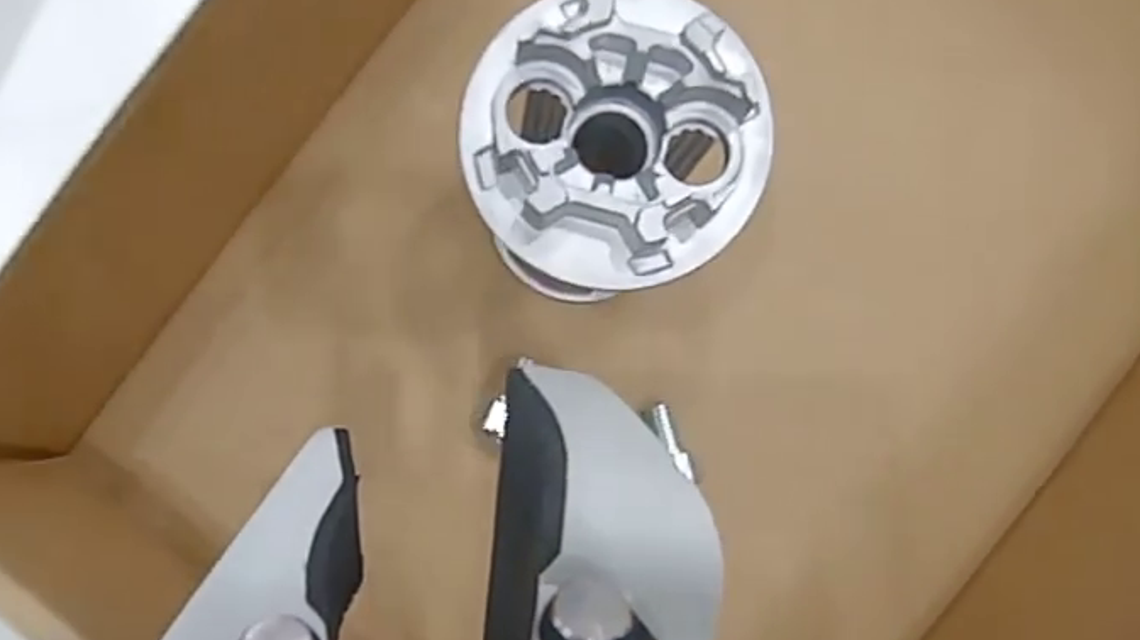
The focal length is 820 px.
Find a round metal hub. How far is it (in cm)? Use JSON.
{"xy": [614, 115], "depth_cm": 15.2}
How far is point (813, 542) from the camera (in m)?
0.206
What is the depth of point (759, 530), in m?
0.207
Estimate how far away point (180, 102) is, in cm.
15.8
